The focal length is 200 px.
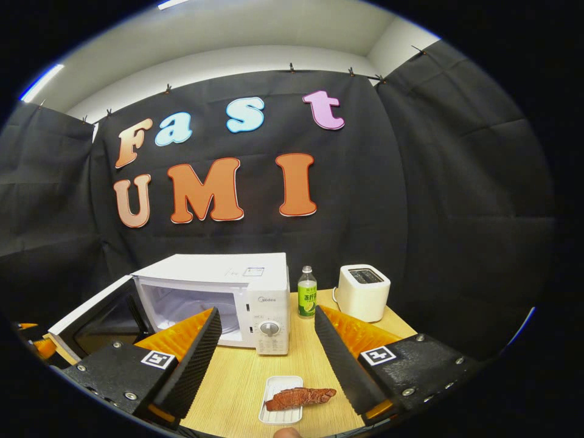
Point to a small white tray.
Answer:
[280, 414]

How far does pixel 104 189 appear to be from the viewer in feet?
2.572

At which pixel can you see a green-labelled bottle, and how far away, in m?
[306,291], 0.572 m

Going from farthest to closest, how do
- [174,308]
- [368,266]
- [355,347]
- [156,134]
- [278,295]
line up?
[156,134], [368,266], [174,308], [278,295], [355,347]

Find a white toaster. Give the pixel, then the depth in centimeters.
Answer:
[364, 291], 48.4 centimeters

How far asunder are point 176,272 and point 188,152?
69.1 centimetres

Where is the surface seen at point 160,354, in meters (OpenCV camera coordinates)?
(-0.062, 0.078, 0.057)

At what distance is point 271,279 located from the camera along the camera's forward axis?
0.396 metres

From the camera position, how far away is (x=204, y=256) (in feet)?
2.062

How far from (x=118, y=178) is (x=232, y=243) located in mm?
852

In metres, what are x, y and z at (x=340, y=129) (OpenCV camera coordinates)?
(0.266, -0.515, 0.885)

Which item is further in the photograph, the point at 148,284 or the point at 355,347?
the point at 148,284

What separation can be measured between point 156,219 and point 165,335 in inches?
37.61

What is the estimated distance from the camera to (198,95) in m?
0.801

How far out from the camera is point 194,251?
33.31 inches

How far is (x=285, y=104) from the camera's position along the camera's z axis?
0.836 metres

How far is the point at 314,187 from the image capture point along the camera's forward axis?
2.883 ft

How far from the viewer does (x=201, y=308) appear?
1.791 ft

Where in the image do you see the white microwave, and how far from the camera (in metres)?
[263,286], 0.356 metres

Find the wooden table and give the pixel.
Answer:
[239,381]

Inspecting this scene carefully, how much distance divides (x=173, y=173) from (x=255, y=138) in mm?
449

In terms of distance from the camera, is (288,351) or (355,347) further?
(288,351)
